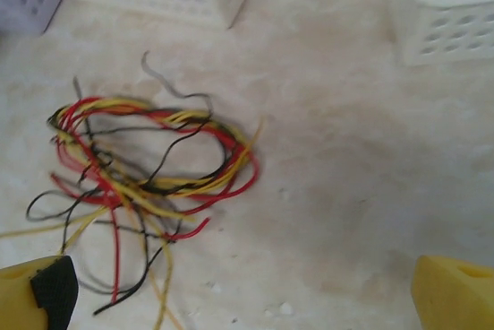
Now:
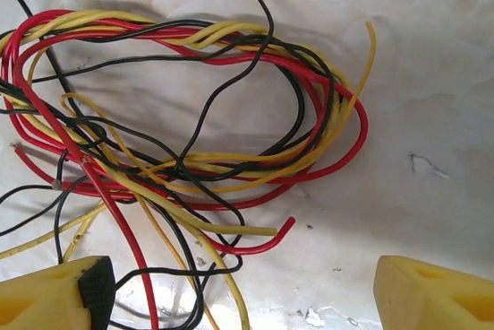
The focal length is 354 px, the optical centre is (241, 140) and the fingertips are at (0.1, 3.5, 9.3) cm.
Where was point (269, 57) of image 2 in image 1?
[208, 130]
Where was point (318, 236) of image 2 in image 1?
[225, 235]
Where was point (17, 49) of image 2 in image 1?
[73, 114]
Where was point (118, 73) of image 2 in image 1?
[125, 135]
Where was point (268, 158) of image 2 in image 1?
[199, 180]
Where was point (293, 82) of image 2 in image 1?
[221, 145]
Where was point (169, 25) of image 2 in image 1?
[158, 110]
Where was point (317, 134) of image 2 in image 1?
[226, 169]
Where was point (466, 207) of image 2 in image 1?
[307, 220]
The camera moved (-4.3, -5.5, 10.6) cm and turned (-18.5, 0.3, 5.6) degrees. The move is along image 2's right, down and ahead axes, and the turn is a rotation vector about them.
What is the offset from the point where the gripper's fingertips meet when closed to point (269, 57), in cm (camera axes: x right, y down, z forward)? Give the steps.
Same point in image 1: (208, 130)
Lens distortion: small
Without the rotation = (208, 130) rotated by (18.5, -0.3, -5.6) degrees = (197, 14)
Shift in x = 197 - 269 = -72 px
Pixels from centre = 197 - 241 = -44 px
Depth = (focal length · move right - pixels from centre · move ahead) / shift = (354 · (-4.3) - (-44) · 10.6) / (-72) = (-1522.2 - (-466.4)) / (-72) = -1055.8 / (-72) = 14.7 cm
Right of the camera = (x - centre x) · depth / focal length = (269 - 241) · 14.7 / 354 = 1.2 cm
Down from the camera = (y - centre y) · depth / focal length = (57 - 140) · 14.7 / 354 = -3.4 cm
Offset = (right, down, depth) - fingertips = (1.2, -3.4, 14.7) - (0.1, 3.5, 9.3) = (1.1, -6.9, 5.4) cm
Would the fingertips close on that exact spot? no
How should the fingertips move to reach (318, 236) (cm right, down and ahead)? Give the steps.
Same point in image 1: (225, 235)
Lens distortion: small
Without the rotation = (225, 235) rotated by (18.5, -0.3, -5.6) degrees = (227, 120)
Shift in y = 120 - 236 = -116 px
Pixels from centre = 120 - 140 = -20 px
Depth = (focal length · move down - pixels from centre · move ahead) / shift = (354 · (-5.5) - (-20) · 10.6) / (-116) = (-1947 - (-212)) / (-116) = -1735 / (-116) = 15.0 cm
Right of the camera = (x - centre x) · depth / focal length = (318 - 241) · 15.0 / 354 = 3.3 cm
Down from the camera = (y - centre y) · depth / focal length = (236 - 140) · 15.0 / 354 = 4.1 cm
Offset = (right, down, depth) - fingertips = (3.3, 4.1, 15.0) - (0.1, 3.5, 9.3) = (3.2, 0.6, 5.7) cm
Would the fingertips close on that exact spot? no
